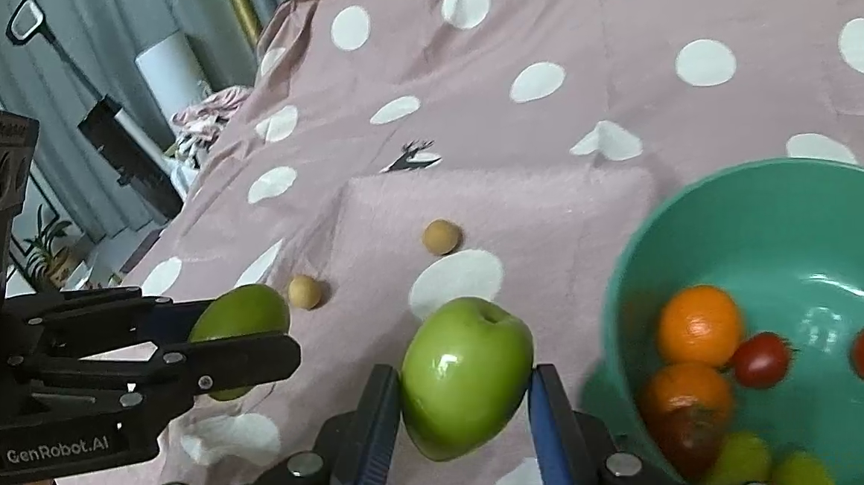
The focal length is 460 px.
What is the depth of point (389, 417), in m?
0.103
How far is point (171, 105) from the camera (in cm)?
102.6
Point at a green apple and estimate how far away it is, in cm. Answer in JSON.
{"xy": [467, 363], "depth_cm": 10.7}
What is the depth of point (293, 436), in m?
0.261
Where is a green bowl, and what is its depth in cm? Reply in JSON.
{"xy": [823, 249], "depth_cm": 20.4}
